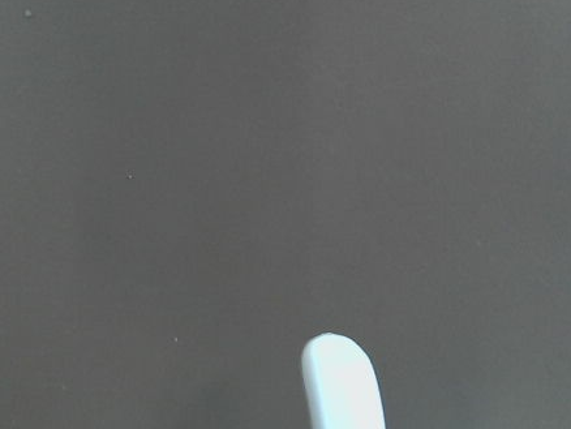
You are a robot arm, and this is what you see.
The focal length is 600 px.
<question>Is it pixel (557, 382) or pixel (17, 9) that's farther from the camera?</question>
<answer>Pixel (17, 9)</answer>
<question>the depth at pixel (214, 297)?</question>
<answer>260 millimeters</answer>
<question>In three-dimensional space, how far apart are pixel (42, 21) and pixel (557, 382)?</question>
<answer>276 millimeters</answer>
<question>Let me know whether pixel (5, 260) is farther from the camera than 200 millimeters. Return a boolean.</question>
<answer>True</answer>
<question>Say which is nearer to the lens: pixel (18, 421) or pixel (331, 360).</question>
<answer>Pixel (331, 360)</answer>
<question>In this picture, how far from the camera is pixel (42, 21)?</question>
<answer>290 millimeters</answer>
